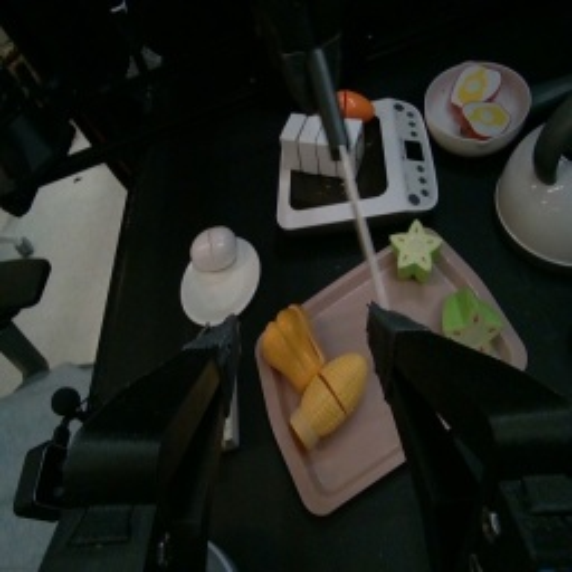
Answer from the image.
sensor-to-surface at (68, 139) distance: 0.58 meters
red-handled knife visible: No
